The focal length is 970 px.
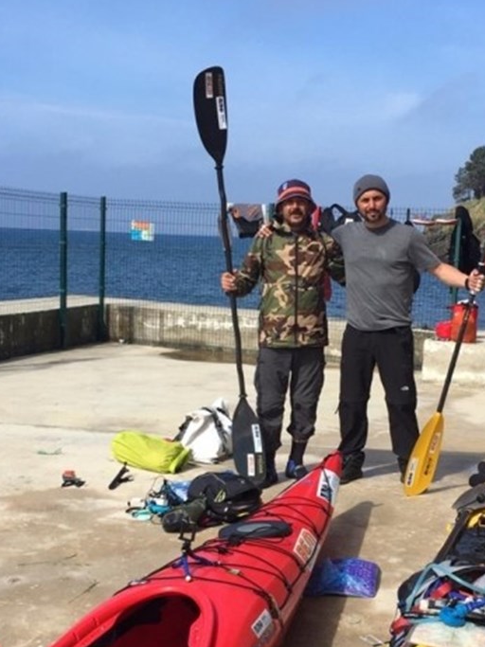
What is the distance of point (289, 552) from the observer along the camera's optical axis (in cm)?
422

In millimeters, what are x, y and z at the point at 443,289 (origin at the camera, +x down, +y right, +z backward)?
(-814, 4810, -23006)

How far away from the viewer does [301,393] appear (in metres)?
6.57

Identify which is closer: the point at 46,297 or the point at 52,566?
the point at 52,566

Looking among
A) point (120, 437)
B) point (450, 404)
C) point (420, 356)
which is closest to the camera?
point (120, 437)

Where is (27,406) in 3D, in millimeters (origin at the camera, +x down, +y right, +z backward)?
(793, -2017, -9277)

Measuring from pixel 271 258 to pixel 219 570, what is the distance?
2991mm

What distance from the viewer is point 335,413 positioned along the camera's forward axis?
914 centimetres

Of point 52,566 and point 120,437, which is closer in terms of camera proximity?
point 52,566

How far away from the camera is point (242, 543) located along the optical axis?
420 cm

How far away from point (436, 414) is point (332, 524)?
3.30ft

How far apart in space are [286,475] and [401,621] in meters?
3.41

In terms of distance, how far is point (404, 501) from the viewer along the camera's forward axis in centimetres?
620

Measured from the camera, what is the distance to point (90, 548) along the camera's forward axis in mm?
5300

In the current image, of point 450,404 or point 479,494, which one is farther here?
point 450,404

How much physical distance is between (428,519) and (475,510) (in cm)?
146

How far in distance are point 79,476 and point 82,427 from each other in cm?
169

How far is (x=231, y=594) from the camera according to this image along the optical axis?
142 inches

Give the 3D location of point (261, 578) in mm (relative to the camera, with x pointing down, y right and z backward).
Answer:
(1026, 77, -3856)

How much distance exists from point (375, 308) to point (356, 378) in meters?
0.51

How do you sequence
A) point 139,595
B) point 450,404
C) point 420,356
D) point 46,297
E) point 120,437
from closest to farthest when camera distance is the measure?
point 139,595
point 120,437
point 450,404
point 420,356
point 46,297

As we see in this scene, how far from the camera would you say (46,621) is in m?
4.36

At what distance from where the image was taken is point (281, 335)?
6418 mm
